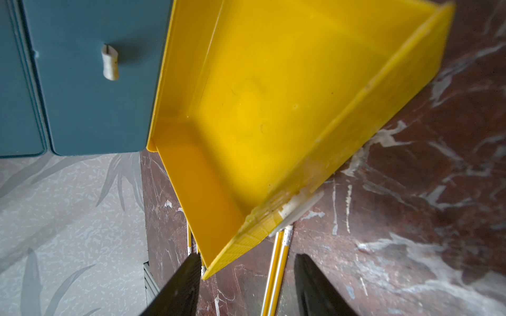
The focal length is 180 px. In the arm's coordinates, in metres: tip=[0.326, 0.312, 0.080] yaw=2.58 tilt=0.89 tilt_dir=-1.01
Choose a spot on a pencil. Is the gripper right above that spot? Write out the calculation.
Pencil: at (278, 239)
Where the gripper would land: (314, 219)
Offset right in the picture ≈ -0.032 m
Offset up in the picture ≈ -0.027 m
Picture right, in the arm's axes = (cos(yaw), sin(yaw)) = (cos(2.58), sin(2.58)) = (-0.846, 0.533)
Picture up, in the arm's axes = (-sin(yaw), cos(yaw)) = (-0.533, -0.846)
Move = offset right × picture right + offset up × picture up = -0.032 × (-0.846, 0.533) + (-0.027) × (-0.533, -0.846) = (0.041, 0.006) m
Target = tip + move = (0.326, 0.312) + (0.041, 0.006) = (0.367, 0.318) m
Length of the move = √(0.041² + 0.006²) = 0.041 m
Lined up (within 0.02 m)? 0.041 ≥ 0.02, so no
